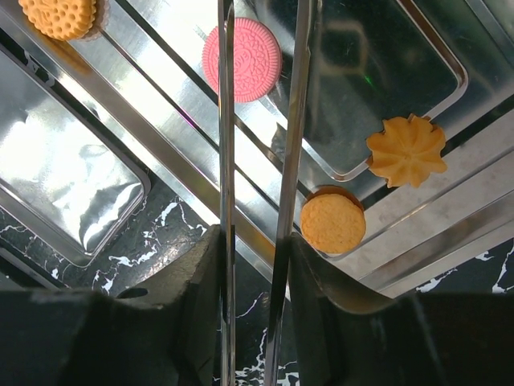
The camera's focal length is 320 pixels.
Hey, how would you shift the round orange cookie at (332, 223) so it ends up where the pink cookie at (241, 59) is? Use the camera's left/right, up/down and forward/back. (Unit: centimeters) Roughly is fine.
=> left: 6 / up: 9 / back: 3
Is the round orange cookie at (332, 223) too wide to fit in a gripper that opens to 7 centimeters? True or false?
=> false
